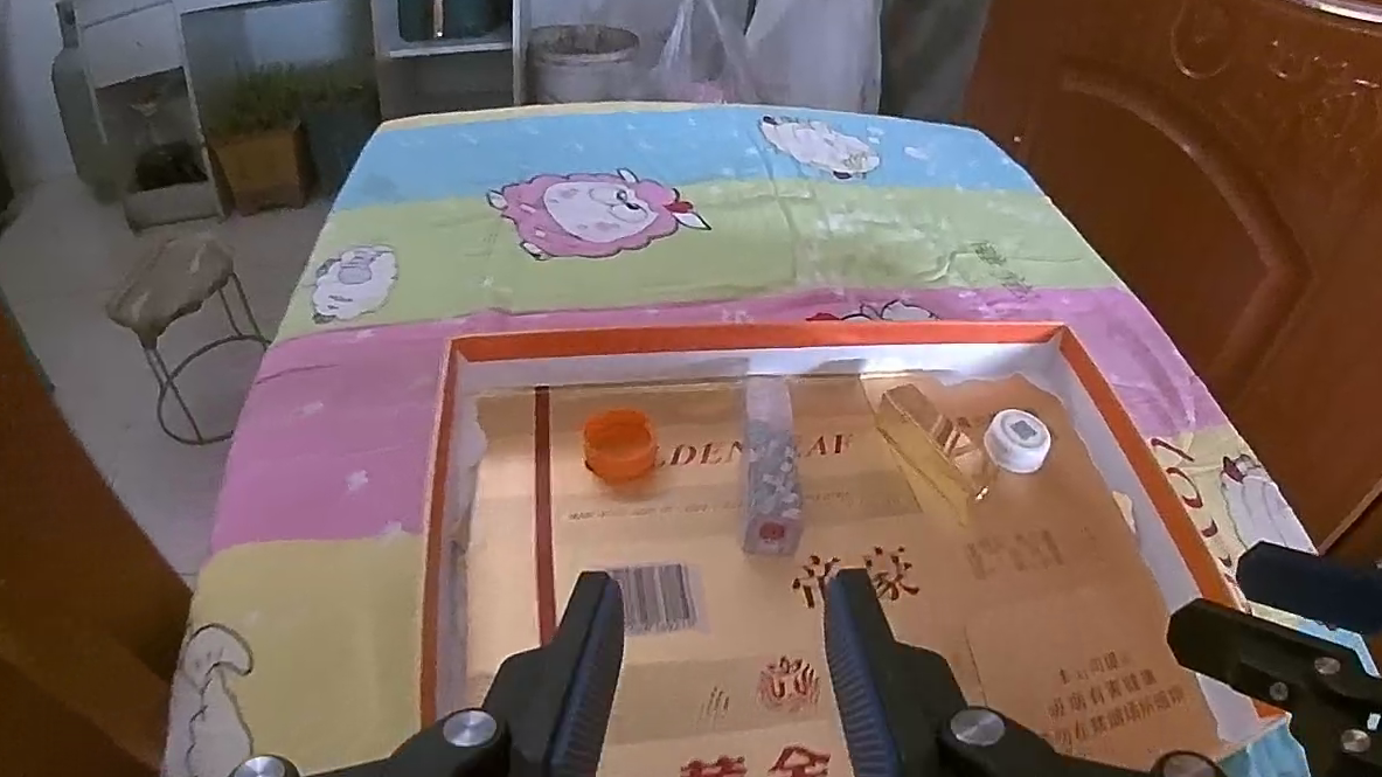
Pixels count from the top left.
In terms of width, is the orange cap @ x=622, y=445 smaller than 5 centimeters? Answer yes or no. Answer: yes
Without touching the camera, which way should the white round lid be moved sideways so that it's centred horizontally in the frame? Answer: left
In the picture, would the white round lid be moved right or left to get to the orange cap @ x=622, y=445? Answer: left
